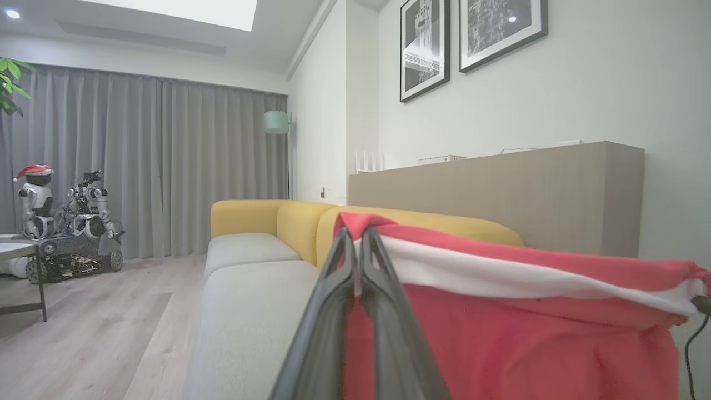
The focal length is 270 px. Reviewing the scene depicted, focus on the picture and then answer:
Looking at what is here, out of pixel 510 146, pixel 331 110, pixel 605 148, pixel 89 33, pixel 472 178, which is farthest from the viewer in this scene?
pixel 89 33

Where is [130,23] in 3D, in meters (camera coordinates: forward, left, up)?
(2.538, 2.220, 1.858)

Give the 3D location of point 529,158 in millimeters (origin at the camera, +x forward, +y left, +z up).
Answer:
(803, -521, 159)

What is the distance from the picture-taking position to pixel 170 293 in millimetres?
2005

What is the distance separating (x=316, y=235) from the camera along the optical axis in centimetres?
166.5

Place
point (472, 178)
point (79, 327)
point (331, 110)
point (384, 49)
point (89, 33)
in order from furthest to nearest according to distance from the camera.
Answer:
point (89, 33), point (331, 110), point (384, 49), point (79, 327), point (472, 178)

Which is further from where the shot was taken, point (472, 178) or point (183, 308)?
point (183, 308)

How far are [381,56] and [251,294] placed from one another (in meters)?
1.904

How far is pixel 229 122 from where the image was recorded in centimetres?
344.6

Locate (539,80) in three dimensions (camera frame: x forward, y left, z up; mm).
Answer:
(1014, -703, 504)

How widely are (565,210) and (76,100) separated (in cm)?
425.8

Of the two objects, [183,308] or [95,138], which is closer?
[183,308]

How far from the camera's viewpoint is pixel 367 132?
205.4 centimetres

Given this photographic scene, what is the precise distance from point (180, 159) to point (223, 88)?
3.421 ft

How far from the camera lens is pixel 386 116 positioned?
198.5 cm

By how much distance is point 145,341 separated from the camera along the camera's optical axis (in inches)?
52.50

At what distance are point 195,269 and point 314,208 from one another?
5.419ft

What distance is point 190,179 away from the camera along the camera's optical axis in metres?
3.263

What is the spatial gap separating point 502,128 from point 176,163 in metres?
3.446

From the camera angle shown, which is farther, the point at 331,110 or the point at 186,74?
the point at 186,74

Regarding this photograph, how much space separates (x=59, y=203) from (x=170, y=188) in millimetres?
1026

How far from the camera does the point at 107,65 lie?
2817mm

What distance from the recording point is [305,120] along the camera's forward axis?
9.636ft
